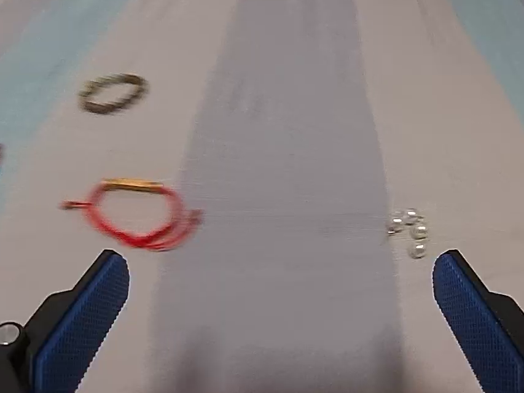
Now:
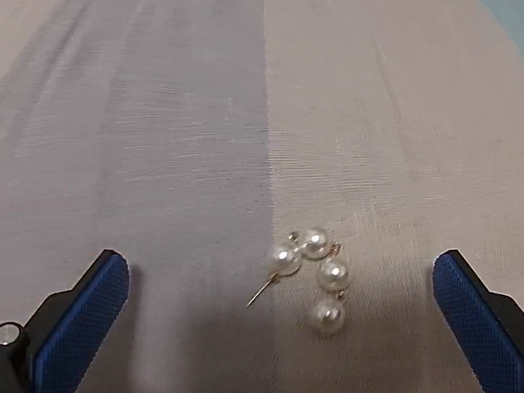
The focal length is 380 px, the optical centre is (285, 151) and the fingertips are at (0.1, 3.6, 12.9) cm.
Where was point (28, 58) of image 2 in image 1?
[212, 102]
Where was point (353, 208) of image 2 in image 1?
[428, 201]
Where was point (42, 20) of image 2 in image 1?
[210, 76]
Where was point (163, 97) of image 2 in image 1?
[320, 139]
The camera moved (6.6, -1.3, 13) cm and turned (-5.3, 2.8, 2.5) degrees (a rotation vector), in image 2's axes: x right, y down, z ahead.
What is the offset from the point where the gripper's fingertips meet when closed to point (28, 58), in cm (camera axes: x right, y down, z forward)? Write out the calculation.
Same point in image 1: (212, 102)
Lens distortion: too large to triangulate
Estimated depth: about 17.4 cm
Right of the camera: about -14.5 cm
Down from the camera: about -5.3 cm
Offset = (right, down, depth) - fingertips = (-14.5, -5.3, 17.4) - (0.1, 3.6, 12.9) = (-14.6, -8.9, 4.5) cm
Between the fingers? no
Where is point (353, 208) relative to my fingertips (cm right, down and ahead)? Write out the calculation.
Same point in image 1: (428, 201)
Lens distortion: too large to triangulate
Estimated depth: about 13.5 cm
Right of the camera = (x - centre x) * depth / focal length = (353 - 285) * 13.5 / 380 = 2.4 cm
Down from the camera = (y - centre y) * depth / focal length = (208 - 151) * 13.5 / 380 = 2.0 cm
Offset = (right, down, depth) - fingertips = (2.4, 2.0, 13.5) - (0.1, 3.6, 12.9) = (2.3, -1.6, 0.6) cm
Between the fingers? maybe
